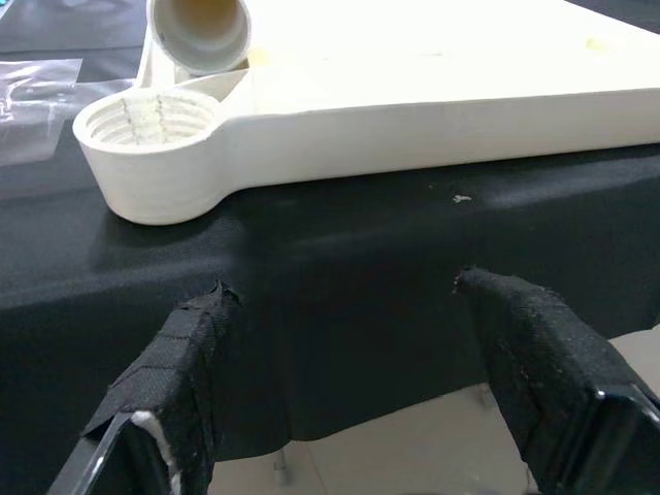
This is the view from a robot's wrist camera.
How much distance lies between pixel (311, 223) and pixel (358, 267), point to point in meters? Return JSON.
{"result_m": 0.031}
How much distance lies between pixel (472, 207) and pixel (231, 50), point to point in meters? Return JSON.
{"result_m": 0.178}
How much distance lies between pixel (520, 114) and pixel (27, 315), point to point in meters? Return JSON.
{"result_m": 0.247}
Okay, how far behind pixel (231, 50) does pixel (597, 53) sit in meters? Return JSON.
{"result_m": 0.074}
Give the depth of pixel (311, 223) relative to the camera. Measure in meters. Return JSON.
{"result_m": 0.204}
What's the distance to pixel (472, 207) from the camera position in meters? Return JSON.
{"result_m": 0.217}
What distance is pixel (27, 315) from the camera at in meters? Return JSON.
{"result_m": 0.165}
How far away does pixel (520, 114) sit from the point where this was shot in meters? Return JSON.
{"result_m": 0.221}
